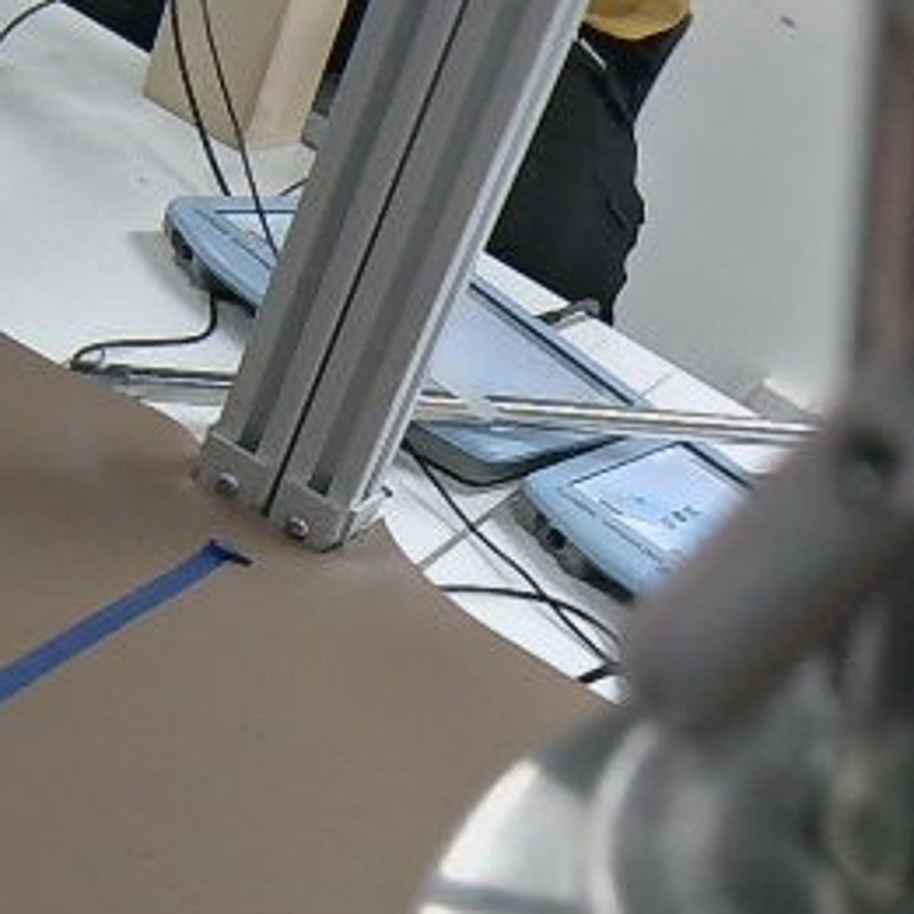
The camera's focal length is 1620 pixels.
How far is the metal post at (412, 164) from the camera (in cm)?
55.7
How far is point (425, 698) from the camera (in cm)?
60.2
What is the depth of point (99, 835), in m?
0.47
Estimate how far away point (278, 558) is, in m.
0.62
